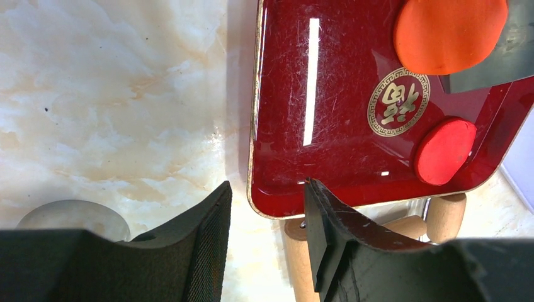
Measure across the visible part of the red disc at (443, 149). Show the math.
Physical size ≈ 6.2 cm
Opposite edges: (423, 181), (463, 120)
Size in pixels = √((463 - 423)² + (181 - 120)²) = 73 px
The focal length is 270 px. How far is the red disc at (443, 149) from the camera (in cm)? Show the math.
Depth = focal length × physical size / size in pixels = 270 × 6.2 / 73 = 22.9 cm
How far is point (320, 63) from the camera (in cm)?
17.3
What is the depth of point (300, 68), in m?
0.17
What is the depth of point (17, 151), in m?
0.15
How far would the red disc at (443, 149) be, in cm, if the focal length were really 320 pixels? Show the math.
Depth = focal length × physical size / size in pixels = 320 × 6.2 / 73 = 27.2 cm
